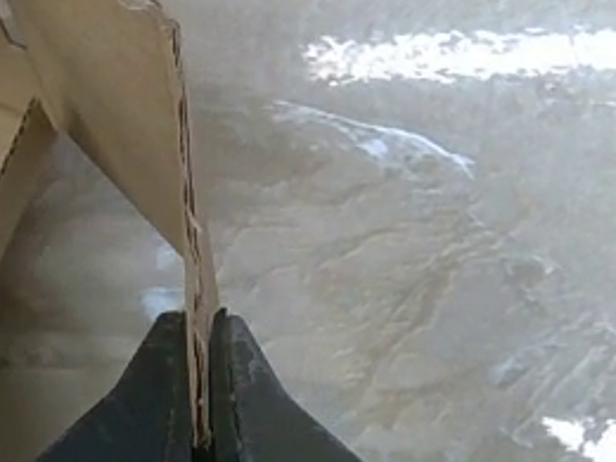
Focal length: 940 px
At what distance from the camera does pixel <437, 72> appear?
Pixel <437, 72> sits about 8.9 inches away.
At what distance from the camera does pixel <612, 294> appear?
Pixel <612, 294> sits about 8.8 inches away.
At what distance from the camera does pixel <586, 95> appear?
Pixel <586, 95> sits about 8.8 inches away.
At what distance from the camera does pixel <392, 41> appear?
Pixel <392, 41> sits about 9.0 inches away.
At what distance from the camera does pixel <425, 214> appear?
Pixel <425, 214> sits about 9.0 inches away.
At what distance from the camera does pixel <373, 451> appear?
Pixel <373, 451> sits about 9.1 inches away.
